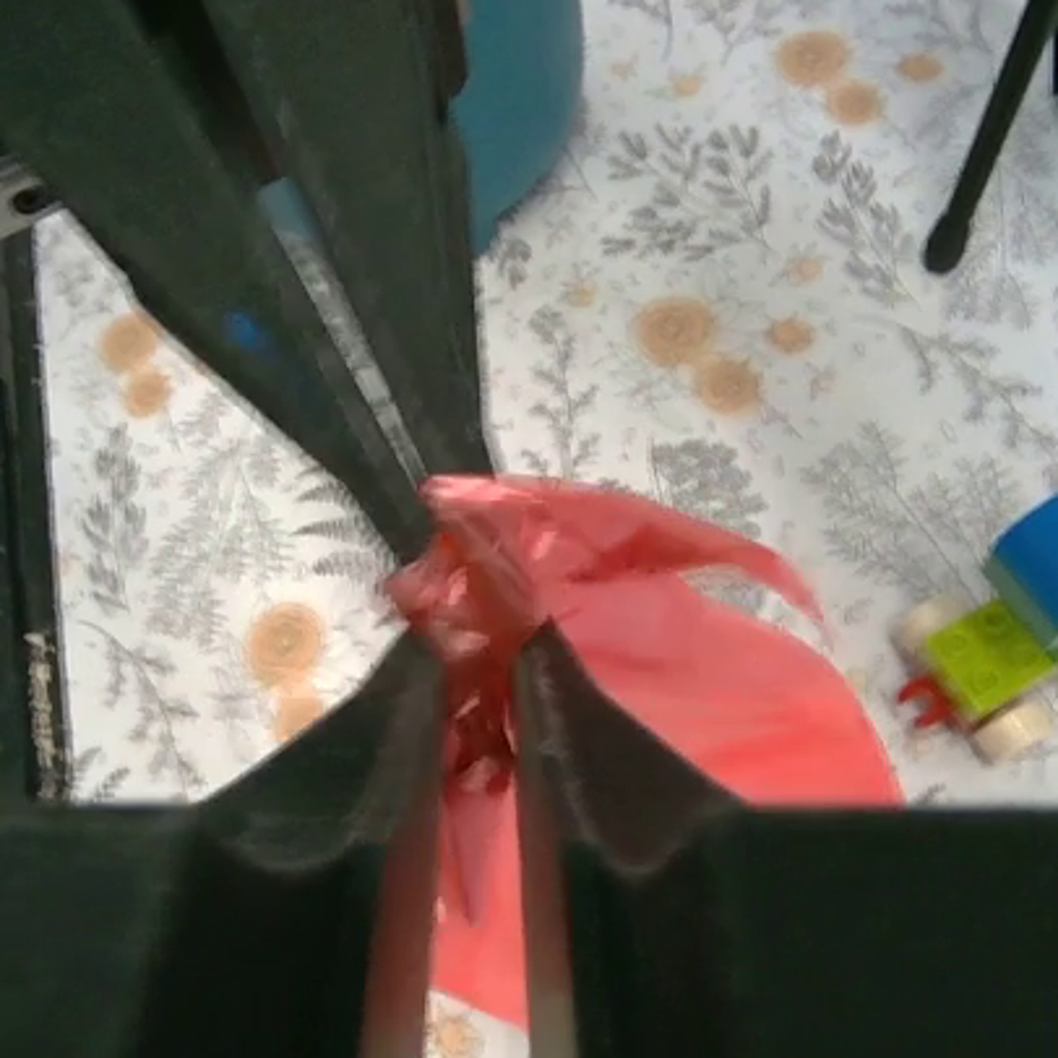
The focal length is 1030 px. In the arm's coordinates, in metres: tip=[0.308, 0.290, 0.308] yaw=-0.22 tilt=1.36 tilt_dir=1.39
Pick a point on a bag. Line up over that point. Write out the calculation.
Bag: at (527, 553)
Where the gripper would land: (481, 633)
Gap right in the picture ≈ 0.012 m
Gap up in the picture ≈ -0.002 m
Picture right, in the arm's axes = (cos(yaw), sin(yaw)) = (cos(-0.22), sin(-0.22)) = (0.976, -0.218)
Picture up, in the arm's axes = (-sin(yaw), cos(yaw)) = (0.218, 0.976)
Move = gap right · picture right + gap up · picture up = 0.012 · (0.976, -0.218) + (-0.002) · (0.218, 0.976) = (0.011, -0.005) m
Goal = tip + move = (0.308, 0.290) + (0.011, -0.005) = (0.319, 0.285) m
Distance to move = √(0.011² + (-0.005)²) = 0.012 m
Lined up already (within 0.02 m)? 0.012 < 0.02, so yes
